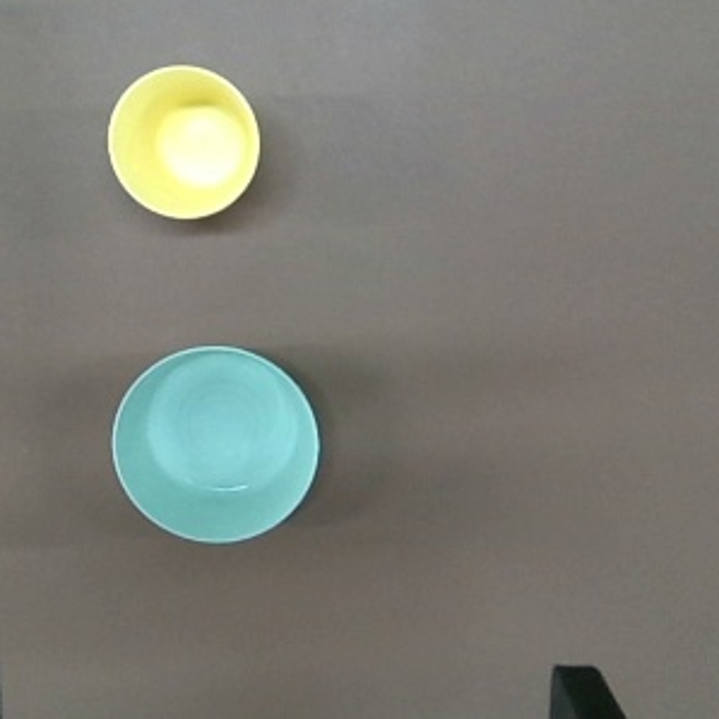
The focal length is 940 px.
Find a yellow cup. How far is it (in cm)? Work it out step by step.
Pixel: (183, 143)
Edges: (182, 66), (182, 220)
Size in the image = 220 - 66 = 154 px
Actual size: about 8.5 cm
Depth = focal length * actual size / size in the image = 940 * 8.5 / 154 = 51.9 cm
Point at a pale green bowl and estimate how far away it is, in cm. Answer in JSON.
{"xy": [215, 443], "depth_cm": 59.2}
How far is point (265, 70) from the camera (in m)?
0.548
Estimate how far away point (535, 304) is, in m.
0.580
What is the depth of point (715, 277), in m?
0.581
